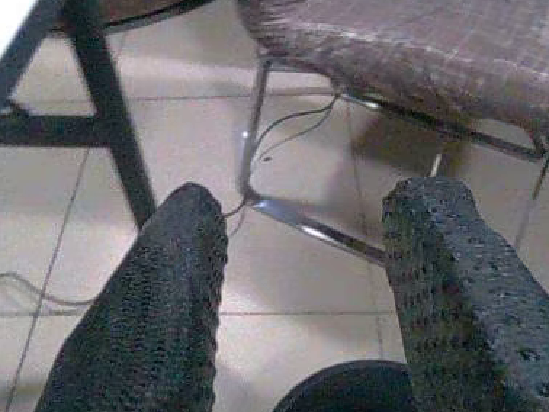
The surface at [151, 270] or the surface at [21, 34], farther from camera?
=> surface at [21, 34]
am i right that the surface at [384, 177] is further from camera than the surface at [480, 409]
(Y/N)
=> Y
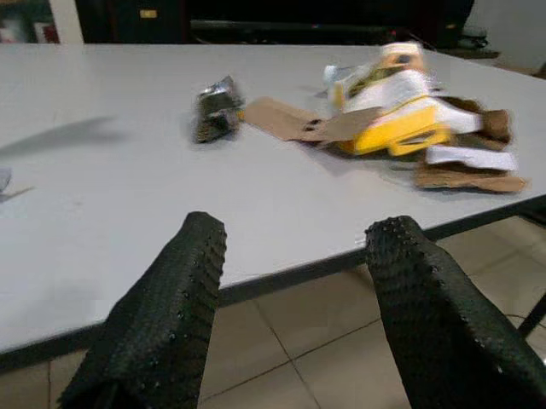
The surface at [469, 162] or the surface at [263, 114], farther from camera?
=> surface at [263, 114]
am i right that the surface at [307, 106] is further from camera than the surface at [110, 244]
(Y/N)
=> Y
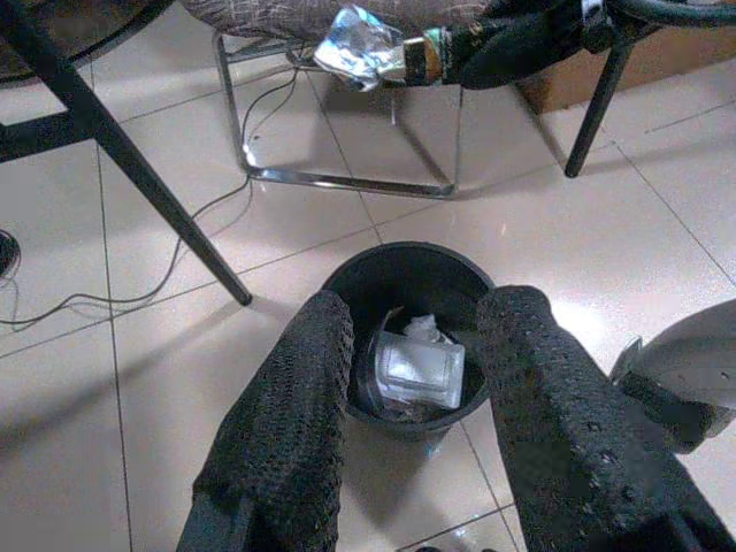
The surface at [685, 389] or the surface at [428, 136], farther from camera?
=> surface at [428, 136]
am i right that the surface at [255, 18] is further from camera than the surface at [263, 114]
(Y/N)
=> N
